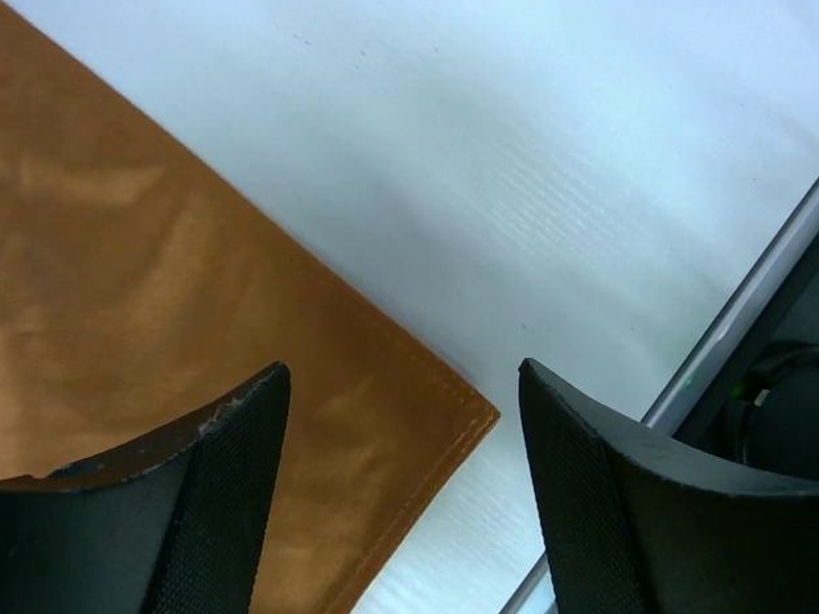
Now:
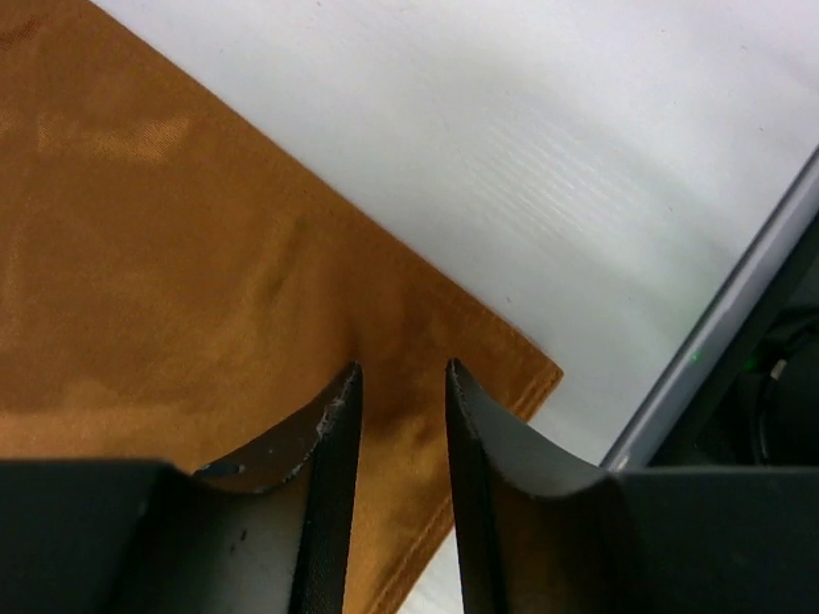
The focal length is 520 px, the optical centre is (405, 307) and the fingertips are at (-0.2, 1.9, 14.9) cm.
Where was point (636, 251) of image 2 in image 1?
[639, 286]
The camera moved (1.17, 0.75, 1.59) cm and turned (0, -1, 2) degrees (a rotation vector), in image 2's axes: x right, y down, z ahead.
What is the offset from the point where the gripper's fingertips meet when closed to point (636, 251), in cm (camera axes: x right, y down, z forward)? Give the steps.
Same point in image 1: (639, 286)
Lens distortion: small
Corrected for the turn = (639, 286) rotated by (0, 1, -2) degrees = (649, 277)
Disparity in y = 277 - 251 = 26 px
Pixels from centre = 277 - 307 = -30 px
Depth = (focal length × move down - pixels from centre × move ahead) / disparity = (520 × 0.75 - (-30) × 1.59) / 26 = (390 - (-47.7)) / 26 = 437.7 / 26 = 16.8 cm
Right of the camera = (x - centre x) × depth / focal length = (636 - 405) × 16.8 / 520 = 7.5 cm
Down from the camera = (y - centre y) × depth / focal length = (251 - 307) × 16.8 / 520 = -1.8 cm
From the fingertips = (right, down, depth) - fingertips = (7.5, -1.8, 16.8) - (-0.2, 1.9, 14.9) = (7.7, -3.7, 1.9) cm
Between the fingers? no
